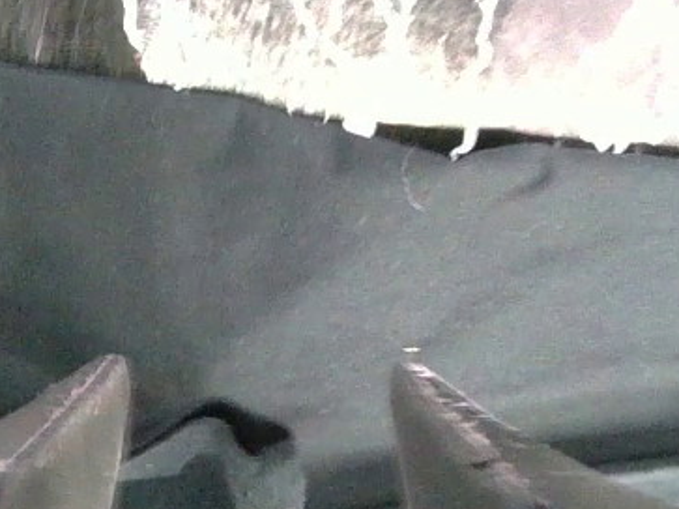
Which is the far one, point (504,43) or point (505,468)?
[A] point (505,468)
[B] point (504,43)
[B]
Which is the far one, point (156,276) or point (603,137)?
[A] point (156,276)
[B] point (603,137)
[B]
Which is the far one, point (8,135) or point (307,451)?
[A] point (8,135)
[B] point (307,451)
[B]
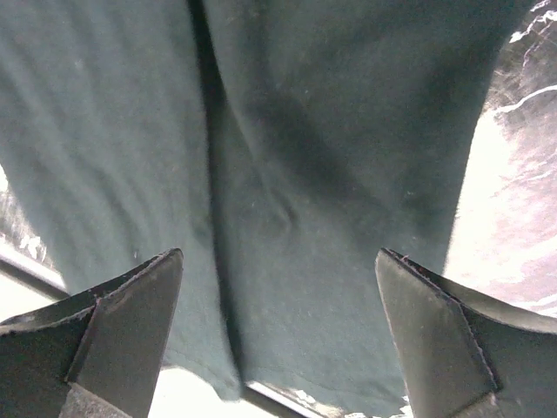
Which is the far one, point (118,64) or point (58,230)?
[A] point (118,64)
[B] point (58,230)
[B]
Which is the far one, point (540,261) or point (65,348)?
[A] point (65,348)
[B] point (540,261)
[B]
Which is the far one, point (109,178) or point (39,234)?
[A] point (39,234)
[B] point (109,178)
[A]
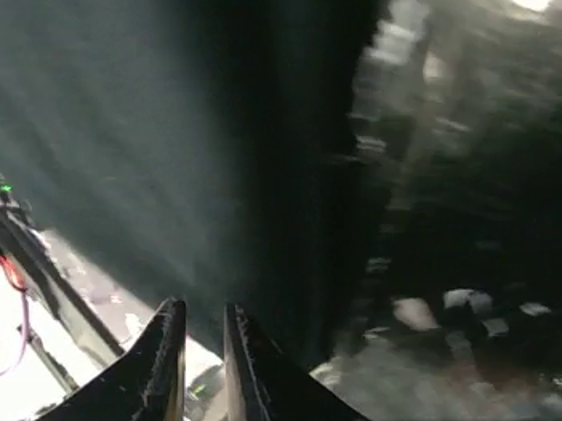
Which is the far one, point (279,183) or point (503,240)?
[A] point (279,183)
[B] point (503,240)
[A]
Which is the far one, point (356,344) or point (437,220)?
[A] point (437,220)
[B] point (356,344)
[B]
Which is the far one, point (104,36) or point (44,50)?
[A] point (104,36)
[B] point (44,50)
[B]
